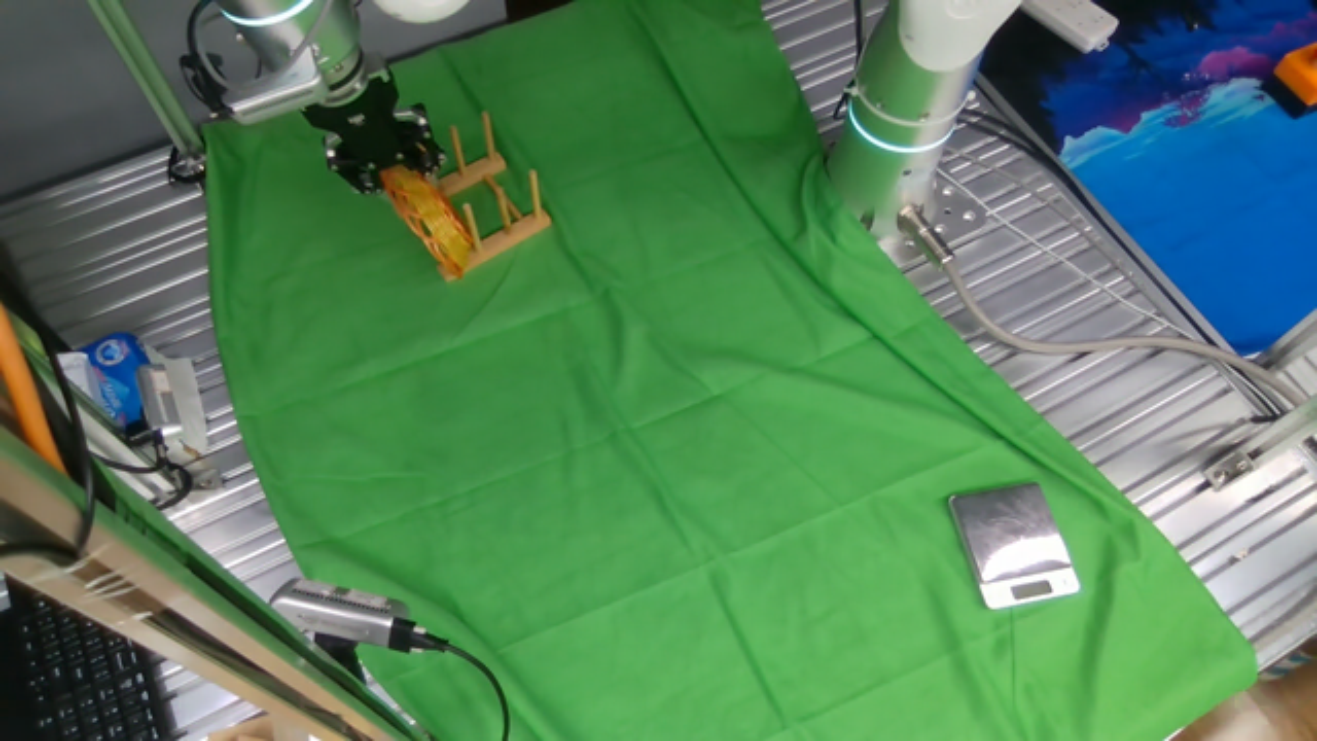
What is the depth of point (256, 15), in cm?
77.9
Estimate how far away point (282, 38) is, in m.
0.805
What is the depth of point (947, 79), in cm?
98.5
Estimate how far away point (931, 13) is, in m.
0.902
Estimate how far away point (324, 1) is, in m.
0.811
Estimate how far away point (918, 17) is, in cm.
91.0
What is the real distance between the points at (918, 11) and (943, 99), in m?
0.135
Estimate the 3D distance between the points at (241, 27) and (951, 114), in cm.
72.1
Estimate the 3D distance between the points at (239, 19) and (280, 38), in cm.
3.9
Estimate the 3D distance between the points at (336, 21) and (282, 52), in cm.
5.3
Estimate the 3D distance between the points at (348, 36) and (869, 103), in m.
0.549
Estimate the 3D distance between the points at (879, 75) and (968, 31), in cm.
11.1
